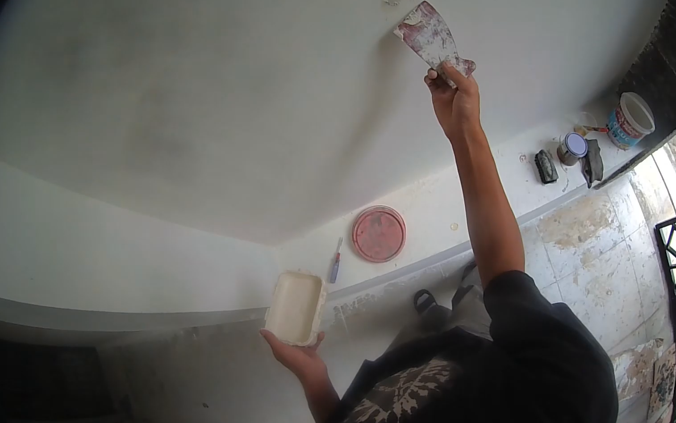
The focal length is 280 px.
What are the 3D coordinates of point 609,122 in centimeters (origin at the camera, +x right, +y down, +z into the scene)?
(107.0, -36.8, 64.2)

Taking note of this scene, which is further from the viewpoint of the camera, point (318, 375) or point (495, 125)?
point (495, 125)

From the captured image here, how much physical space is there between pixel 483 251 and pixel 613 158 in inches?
36.91

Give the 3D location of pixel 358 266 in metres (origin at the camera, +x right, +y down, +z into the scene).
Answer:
(0.069, 0.188, 0.923)

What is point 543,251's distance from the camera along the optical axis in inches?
45.39

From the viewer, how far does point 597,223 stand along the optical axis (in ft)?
3.407

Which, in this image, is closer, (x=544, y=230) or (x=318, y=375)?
(x=318, y=375)

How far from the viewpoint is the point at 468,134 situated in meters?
0.350

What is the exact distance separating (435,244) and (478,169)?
1.814 ft

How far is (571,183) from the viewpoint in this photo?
0.727m

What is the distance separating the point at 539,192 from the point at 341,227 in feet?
2.435

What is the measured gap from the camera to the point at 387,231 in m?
0.902

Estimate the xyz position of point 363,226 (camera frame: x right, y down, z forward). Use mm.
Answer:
(86, 52, 941)

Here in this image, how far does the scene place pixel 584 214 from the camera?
1092 millimetres

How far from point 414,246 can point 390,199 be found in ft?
0.609

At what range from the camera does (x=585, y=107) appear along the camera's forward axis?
70.4 cm

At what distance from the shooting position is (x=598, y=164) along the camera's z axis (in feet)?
2.170

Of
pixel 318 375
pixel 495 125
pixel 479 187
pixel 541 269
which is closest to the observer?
pixel 479 187

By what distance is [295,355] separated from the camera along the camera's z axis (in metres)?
0.417

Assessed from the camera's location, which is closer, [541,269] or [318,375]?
[318,375]

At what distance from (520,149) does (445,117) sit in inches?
26.53

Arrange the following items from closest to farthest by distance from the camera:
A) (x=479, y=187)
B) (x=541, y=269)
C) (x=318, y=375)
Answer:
1. (x=479, y=187)
2. (x=318, y=375)
3. (x=541, y=269)

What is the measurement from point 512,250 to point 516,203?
59.7 centimetres
